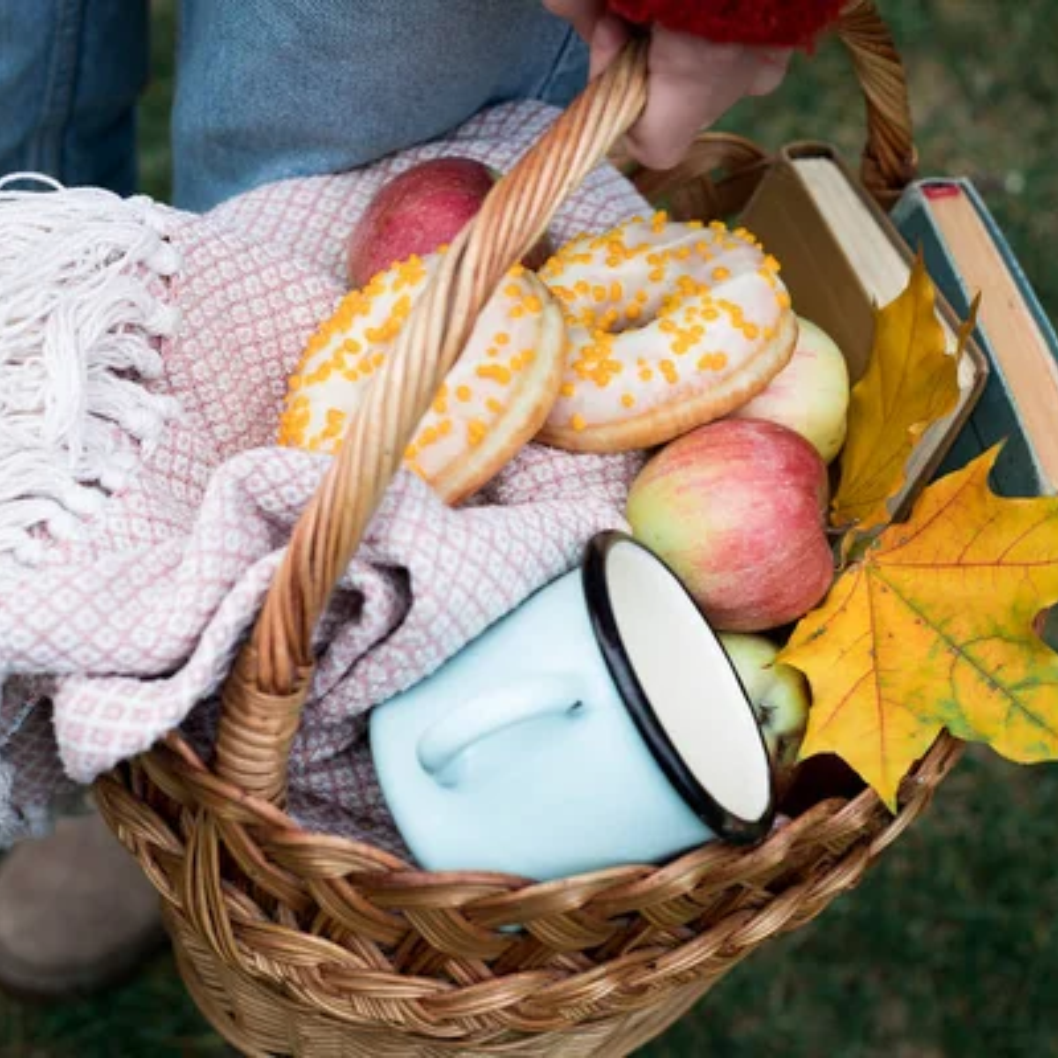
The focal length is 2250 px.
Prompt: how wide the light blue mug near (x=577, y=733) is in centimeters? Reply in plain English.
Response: It measures about 8.0 centimetres.

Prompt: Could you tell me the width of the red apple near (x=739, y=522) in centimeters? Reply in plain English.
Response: The red apple near (x=739, y=522): about 6.7 centimetres.

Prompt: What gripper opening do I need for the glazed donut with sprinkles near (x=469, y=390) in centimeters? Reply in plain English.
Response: I'd estimate 8.6 centimetres.

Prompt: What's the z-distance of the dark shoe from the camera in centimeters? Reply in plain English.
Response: 94.2 centimetres, roughly.

